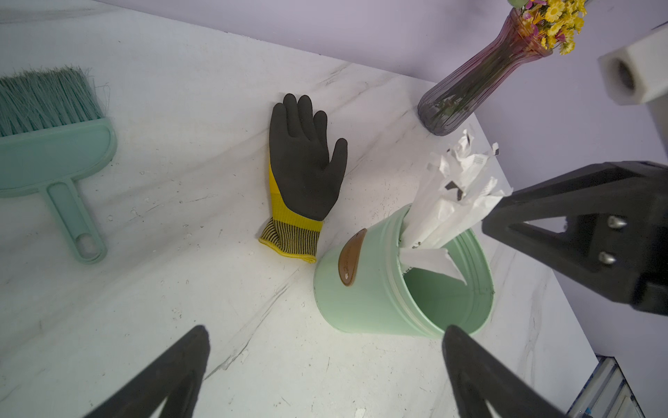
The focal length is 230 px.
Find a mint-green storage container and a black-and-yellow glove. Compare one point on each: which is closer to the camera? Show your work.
Mint-green storage container: pixel (397, 309), depth ≈ 17.6 cm
Black-and-yellow glove: pixel (304, 177), depth ≈ 32.5 cm
Comparison: 17.6 < 32.5
Closer: mint-green storage container
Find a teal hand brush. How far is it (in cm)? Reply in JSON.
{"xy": [56, 132], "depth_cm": 22.6}
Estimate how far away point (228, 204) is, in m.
0.28
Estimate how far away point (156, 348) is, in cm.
21.1
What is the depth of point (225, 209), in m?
0.28
